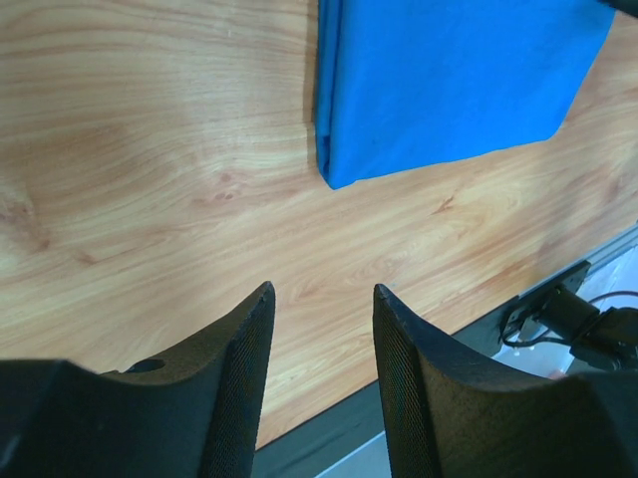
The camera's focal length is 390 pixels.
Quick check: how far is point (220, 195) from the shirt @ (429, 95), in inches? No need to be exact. 5
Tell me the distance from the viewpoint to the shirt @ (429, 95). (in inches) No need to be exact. 9
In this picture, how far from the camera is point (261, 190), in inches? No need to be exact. 9
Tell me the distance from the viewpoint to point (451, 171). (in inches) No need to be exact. 12
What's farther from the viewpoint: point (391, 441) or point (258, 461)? point (258, 461)
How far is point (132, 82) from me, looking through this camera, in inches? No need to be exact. 6
